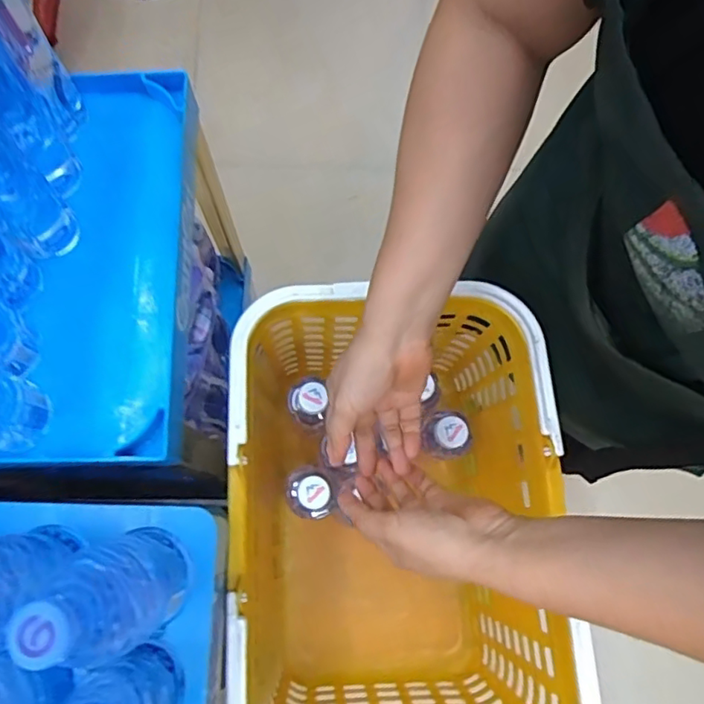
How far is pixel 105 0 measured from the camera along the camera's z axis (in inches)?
54.37

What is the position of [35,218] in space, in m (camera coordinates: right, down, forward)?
(-0.259, -0.110, 0.445)

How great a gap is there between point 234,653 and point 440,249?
357mm

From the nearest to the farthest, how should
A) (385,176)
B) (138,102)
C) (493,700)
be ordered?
1. (138,102)
2. (493,700)
3. (385,176)

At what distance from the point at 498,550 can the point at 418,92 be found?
0.293 metres

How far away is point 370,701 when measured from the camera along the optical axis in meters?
0.619

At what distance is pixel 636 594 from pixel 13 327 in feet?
1.489

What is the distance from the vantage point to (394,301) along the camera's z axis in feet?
1.278

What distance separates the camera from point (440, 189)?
0.364 metres

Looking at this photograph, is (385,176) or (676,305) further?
(385,176)

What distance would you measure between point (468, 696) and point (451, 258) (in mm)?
498

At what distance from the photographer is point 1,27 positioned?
1.260 feet

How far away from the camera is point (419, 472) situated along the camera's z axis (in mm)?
490

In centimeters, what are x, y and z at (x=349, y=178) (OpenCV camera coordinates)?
(-1.0, -42.0, 135.1)

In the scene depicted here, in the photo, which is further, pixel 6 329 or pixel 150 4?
pixel 150 4

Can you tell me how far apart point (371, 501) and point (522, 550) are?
155 mm

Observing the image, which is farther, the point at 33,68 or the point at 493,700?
the point at 493,700

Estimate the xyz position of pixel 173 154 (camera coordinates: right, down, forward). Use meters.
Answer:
(-0.183, -0.202, 0.561)

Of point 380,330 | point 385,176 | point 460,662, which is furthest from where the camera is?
point 385,176

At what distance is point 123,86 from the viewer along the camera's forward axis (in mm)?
499

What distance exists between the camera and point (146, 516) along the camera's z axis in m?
0.448

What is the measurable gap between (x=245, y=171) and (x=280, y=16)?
786mm

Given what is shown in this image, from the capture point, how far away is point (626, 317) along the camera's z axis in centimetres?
42.3
